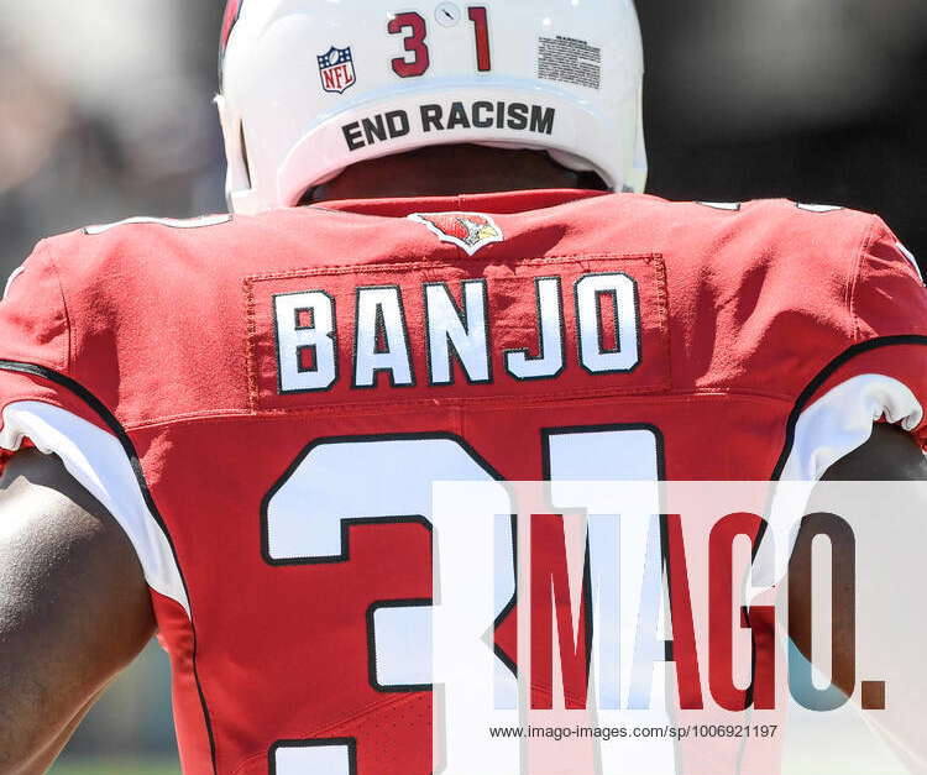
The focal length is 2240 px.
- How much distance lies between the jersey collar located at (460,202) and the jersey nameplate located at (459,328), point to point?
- I get 0.13 m.
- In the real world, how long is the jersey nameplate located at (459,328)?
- Roughly 0.25 m at its longest.
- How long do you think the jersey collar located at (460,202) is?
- Probably 0.20 m.
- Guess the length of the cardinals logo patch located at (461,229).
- I make the cardinals logo patch located at (461,229) about 0.06 m.
